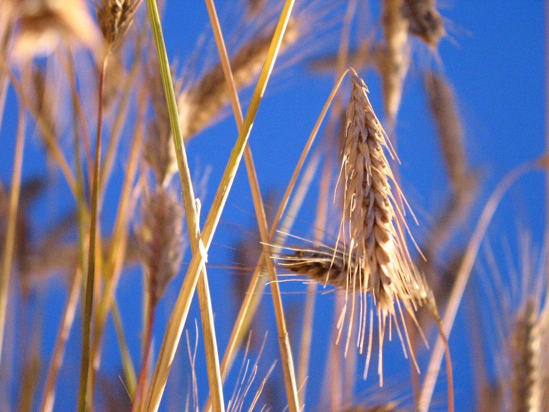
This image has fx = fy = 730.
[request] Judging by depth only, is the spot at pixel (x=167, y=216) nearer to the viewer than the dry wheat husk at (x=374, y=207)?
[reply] No.
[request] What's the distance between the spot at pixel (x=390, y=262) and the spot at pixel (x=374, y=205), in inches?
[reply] 0.8
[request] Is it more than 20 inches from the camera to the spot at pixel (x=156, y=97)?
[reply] No.
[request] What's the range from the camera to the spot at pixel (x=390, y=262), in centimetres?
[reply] 24.6
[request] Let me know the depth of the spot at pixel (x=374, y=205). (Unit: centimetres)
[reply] 24.7
